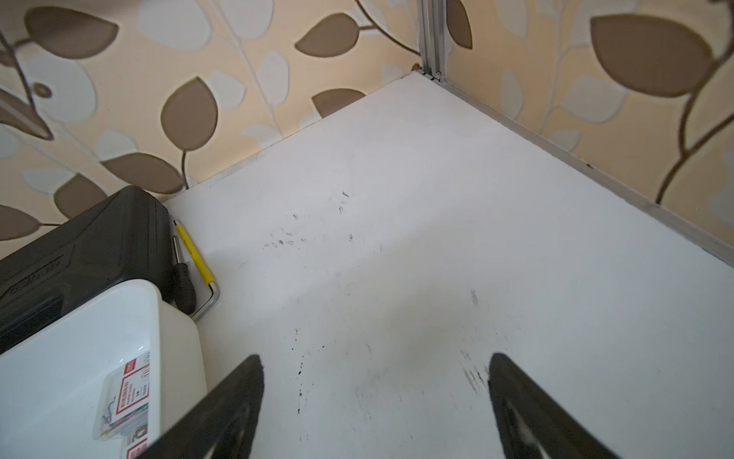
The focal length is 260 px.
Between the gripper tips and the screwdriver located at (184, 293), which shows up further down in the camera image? The gripper tips
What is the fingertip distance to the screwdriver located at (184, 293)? Roughly 29.6cm
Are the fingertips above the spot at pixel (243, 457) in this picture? Yes
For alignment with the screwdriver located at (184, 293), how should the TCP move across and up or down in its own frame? Left 21.9cm; down 11.0cm
